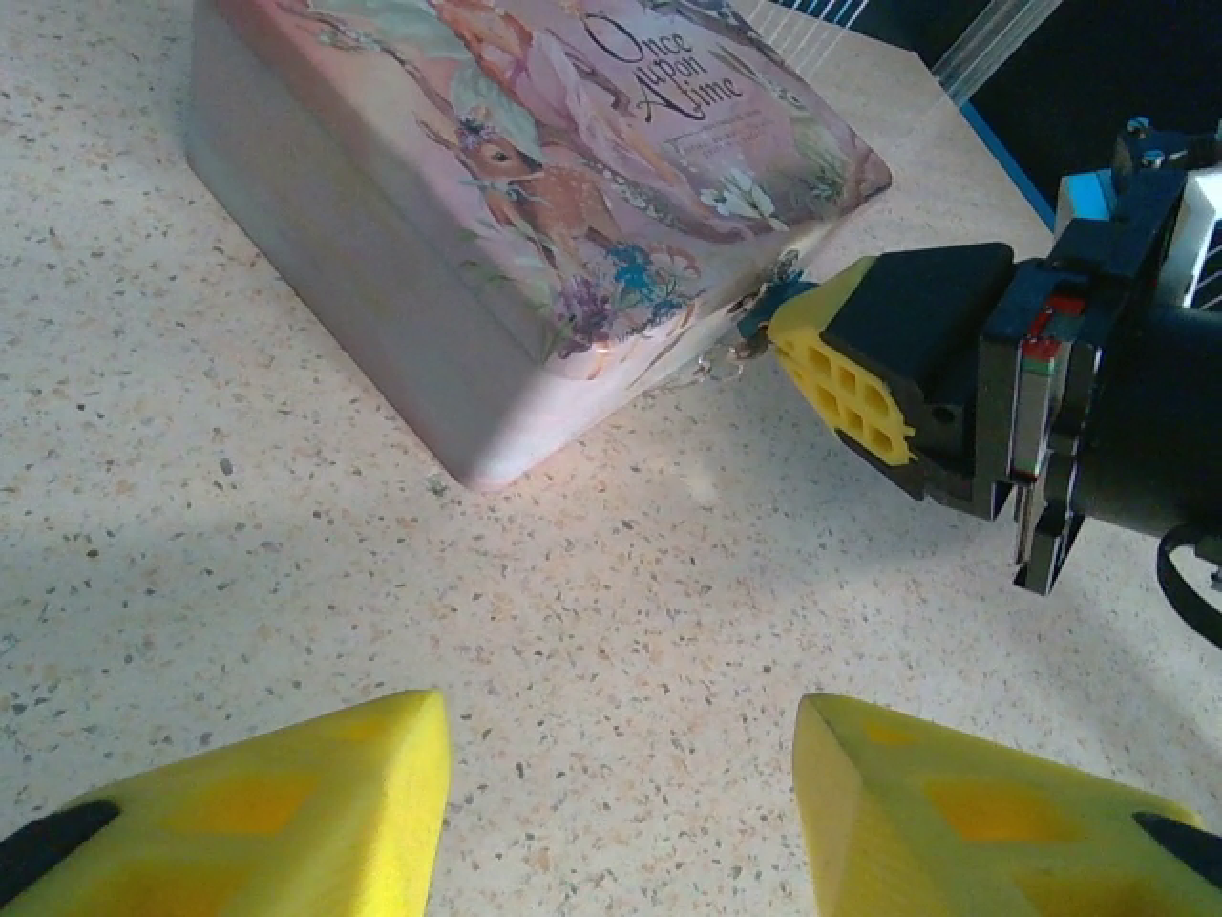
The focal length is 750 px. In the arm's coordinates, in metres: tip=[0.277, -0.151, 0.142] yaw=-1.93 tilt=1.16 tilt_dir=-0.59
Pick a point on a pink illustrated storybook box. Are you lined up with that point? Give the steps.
Pink illustrated storybook box: pixel (524, 201)
Going straight down, the gripper lands at: (377, 859)
Gap right in the image ≈ -0.010 m, after correcting for the viewing angle (in raw pixels, the point is right of the landing spot)
Gap up in the image ≈ 0.155 m
Image right, in the arm's axes = (cos(yaw), sin(yaw)) = (cos(-1.93), sin(-1.93)) = (-0.352, -0.936)
Image up, in the arm's axes = (-sin(yaw), cos(yaw)) = (0.936, -0.352)
Move = gap right × image right + gap up × image up = -0.010 × (-0.352, -0.936) + 0.155 × (0.936, -0.352) = (0.149, -0.045) m
Target = tip + move = (0.277, -0.151) + (0.149, -0.045) = (0.426, -0.196) m
Length of the move = √(0.149² + (-0.045)²) = 0.156 m
Lined up (within 0.02 m)? 0.156 ≥ 0.02, so no
